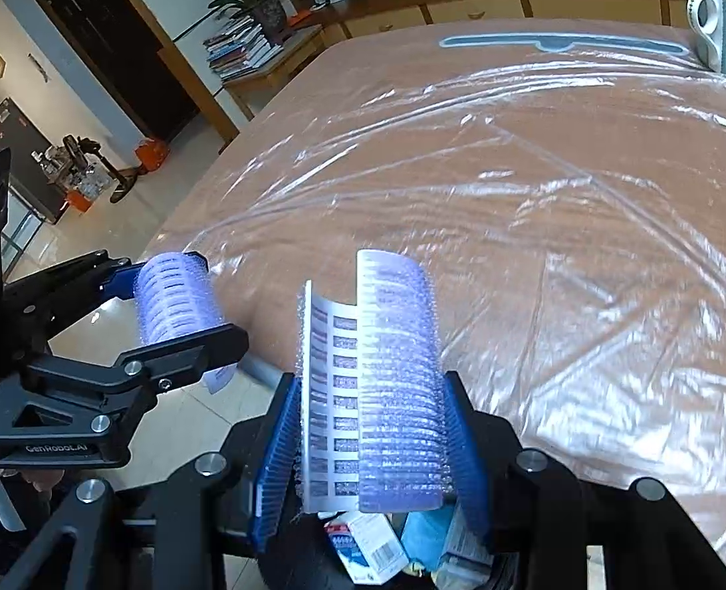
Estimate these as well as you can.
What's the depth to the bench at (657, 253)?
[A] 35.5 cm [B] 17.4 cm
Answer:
[B] 17.4 cm
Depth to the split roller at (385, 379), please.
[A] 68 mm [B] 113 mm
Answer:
[B] 113 mm
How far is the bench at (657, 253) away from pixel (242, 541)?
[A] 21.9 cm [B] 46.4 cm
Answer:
[A] 21.9 cm
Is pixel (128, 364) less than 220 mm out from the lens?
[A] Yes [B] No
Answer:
[A] Yes
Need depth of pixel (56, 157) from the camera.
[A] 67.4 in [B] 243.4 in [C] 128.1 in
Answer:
[C] 128.1 in
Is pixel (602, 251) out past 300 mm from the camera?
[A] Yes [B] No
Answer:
[B] No
